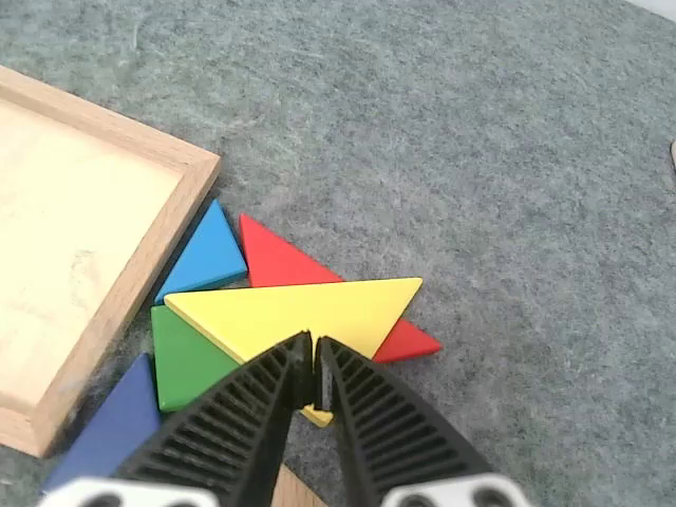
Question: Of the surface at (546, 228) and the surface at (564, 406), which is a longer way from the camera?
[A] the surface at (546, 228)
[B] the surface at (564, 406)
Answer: A

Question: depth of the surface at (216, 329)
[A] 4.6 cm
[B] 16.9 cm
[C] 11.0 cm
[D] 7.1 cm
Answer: B

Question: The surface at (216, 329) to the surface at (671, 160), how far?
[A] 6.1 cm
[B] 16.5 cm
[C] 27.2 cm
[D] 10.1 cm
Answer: C

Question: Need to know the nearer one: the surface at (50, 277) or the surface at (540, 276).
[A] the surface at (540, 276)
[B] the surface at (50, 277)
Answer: B

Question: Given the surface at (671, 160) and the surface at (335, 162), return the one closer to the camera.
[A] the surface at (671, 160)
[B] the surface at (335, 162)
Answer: B

